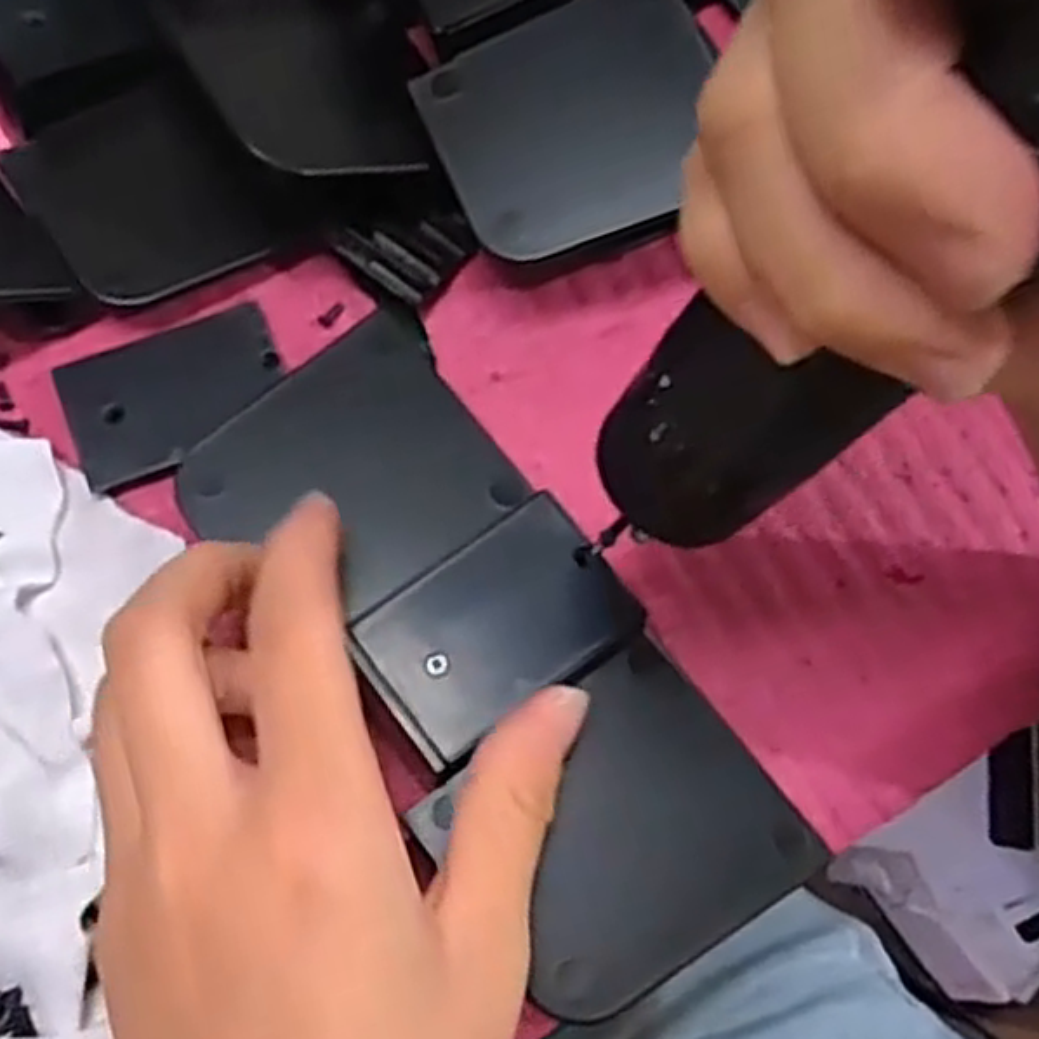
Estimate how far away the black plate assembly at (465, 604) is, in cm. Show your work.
Edge pixels: (276, 383), (703, 952)
Actual size: about 16.2 cm
Size in pixels = sqrt((703 - 276)^2 + (952 - 383)^2) = 711 px
Focal length: about 1200 px
Distance = focal length * actual size / size in pixels = 1200 * 16.2 / 711 = 27.3 cm
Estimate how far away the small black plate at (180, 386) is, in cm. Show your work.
Edge pixels: (71, 434), (281, 361)
Actual size: about 5.7 cm
Size in pixels = sqrt((281 - 71)^2 + (434 - 361)^2) = 222 px
Distance = focal length * actual size / size in pixels = 1200 * 5.7 / 222 = 30.8 cm
